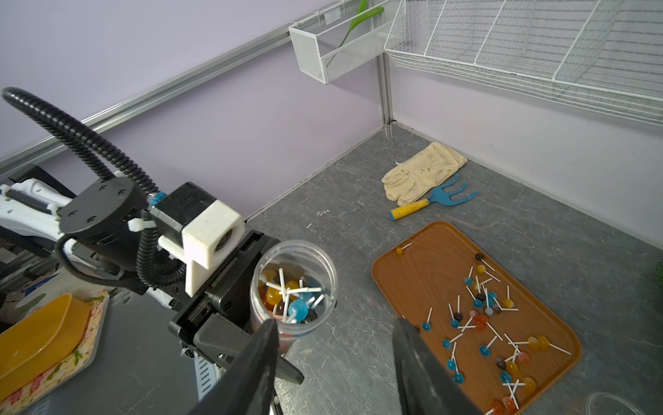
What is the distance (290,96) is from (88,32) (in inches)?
16.54

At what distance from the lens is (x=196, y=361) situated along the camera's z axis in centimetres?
50.5

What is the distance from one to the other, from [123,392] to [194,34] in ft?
2.451

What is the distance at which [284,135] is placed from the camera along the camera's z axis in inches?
28.94

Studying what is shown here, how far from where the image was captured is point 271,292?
0.551 feet

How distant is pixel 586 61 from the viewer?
15.29 inches

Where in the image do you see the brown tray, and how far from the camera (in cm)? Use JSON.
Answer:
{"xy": [423, 273], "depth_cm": 49.8}

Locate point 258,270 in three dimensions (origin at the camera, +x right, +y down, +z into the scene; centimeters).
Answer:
(-5.1, 4.3, 15.8)

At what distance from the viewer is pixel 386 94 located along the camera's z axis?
2.816 ft

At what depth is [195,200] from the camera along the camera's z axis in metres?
0.153

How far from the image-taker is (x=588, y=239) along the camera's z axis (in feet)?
1.512

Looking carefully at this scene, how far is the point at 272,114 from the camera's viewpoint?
27.00 inches

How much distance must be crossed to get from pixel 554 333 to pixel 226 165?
0.803m

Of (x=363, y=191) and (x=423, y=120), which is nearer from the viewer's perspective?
(x=363, y=191)

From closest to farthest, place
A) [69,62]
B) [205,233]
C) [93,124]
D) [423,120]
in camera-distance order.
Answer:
[205,233]
[69,62]
[93,124]
[423,120]

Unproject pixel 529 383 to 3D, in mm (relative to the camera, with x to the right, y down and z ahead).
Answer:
(294, 254, 349)

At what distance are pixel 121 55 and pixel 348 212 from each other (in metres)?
0.601
